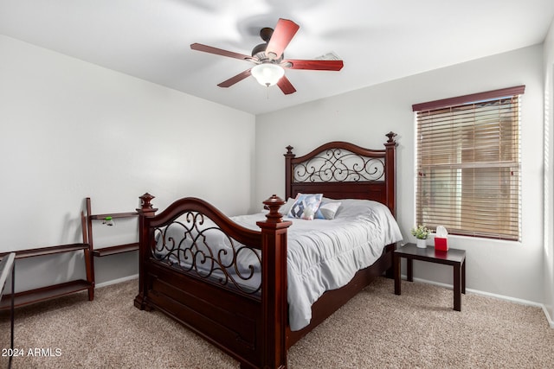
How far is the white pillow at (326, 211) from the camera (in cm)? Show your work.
Edge pixels: (314, 218), (341, 202)
True span ≈ 36.9 cm
Span in pixels = √((341 - 314)² + (218 - 202)²) = 31 px
Focal length ≈ 270 px
Depth = focal length · true span / span in pixels = 270 · 36.9 / 31 = 321.4 cm
